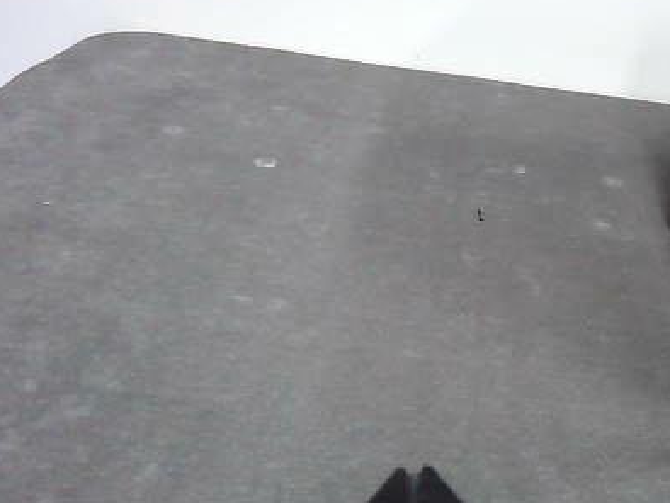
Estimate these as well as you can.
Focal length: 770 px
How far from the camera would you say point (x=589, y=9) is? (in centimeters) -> 66.4 centimeters
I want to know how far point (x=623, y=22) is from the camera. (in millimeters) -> 666 millimeters
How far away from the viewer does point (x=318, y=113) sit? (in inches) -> 23.7 inches
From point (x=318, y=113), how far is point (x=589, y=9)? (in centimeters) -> 26.1 centimeters
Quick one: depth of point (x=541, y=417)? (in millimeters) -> 312 millimeters
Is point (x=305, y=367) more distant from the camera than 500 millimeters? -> no
